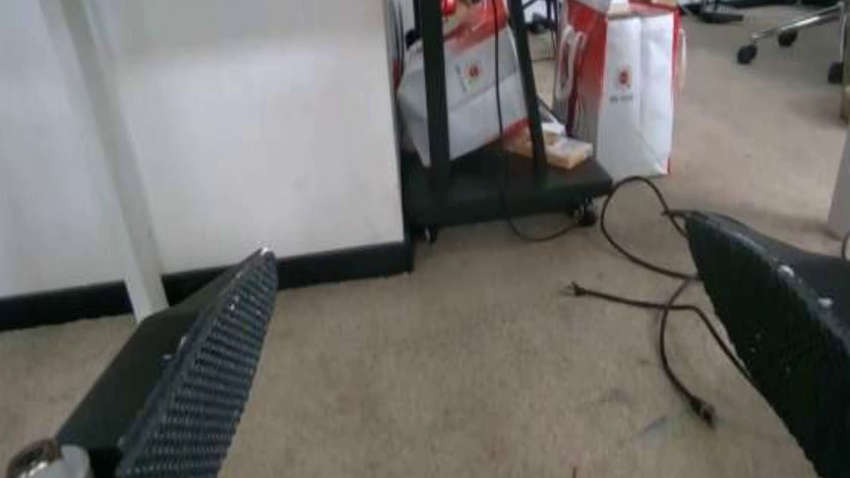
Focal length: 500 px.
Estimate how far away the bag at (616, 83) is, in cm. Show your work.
Physical size ≈ 27.8 cm
Edge pixels: (556, 76), (676, 90)
Apparent size = sqrt((676 - 556)^2 + (90 - 76)^2) = 121 px
Depth = focal length * physical size / apparent size = 500 * 27.8 / 121 = 114.9 cm
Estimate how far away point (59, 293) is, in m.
0.875
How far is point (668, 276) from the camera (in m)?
0.843
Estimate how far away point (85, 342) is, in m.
0.842
